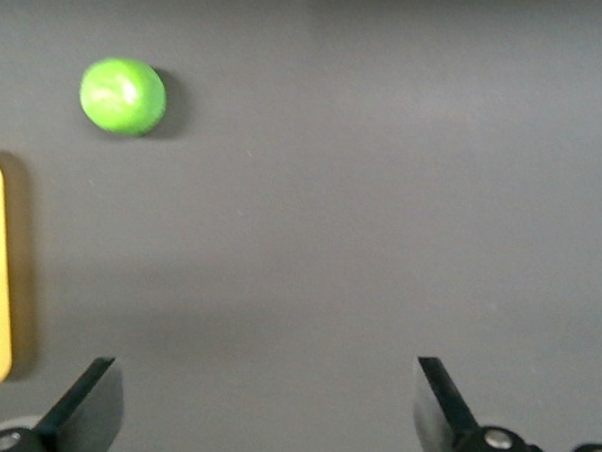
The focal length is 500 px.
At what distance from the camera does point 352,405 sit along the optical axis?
57.0 cm

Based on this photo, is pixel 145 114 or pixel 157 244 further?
pixel 157 244

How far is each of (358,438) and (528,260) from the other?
27.4cm

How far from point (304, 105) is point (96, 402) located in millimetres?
420

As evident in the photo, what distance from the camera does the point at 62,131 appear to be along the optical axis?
20.60 inches

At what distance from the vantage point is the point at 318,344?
0.558 metres

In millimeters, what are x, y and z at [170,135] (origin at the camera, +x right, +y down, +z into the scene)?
(-140, -97, 521)

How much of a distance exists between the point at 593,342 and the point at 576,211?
14.7cm

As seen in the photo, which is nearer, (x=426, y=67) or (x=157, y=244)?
(x=426, y=67)

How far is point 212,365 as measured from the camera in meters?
0.565

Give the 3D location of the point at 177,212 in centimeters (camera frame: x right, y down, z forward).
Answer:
(-13.4, -1.5, 53.6)

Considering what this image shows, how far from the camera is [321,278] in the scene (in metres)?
0.545

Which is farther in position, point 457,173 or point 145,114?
point 457,173

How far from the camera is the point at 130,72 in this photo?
1.491ft

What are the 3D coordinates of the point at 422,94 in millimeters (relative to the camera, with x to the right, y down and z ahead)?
(126, -136, 508)

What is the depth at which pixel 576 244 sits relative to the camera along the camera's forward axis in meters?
0.532

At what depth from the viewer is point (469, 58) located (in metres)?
0.501

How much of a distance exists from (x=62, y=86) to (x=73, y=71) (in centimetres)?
2.1

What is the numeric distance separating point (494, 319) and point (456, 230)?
0.108 metres

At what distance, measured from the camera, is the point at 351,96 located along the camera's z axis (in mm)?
510

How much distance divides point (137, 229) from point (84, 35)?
0.213 m
